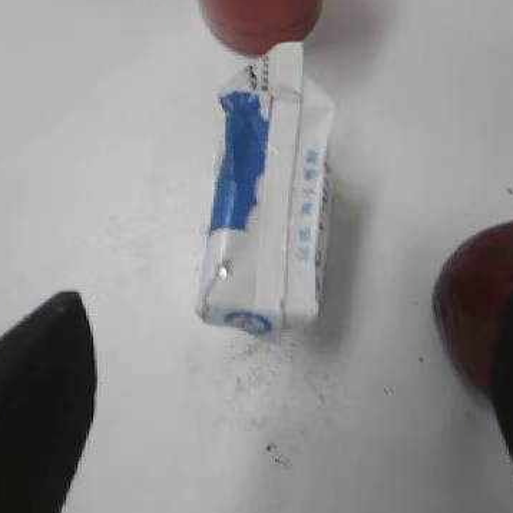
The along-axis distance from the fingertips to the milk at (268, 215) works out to 56 millimetres.
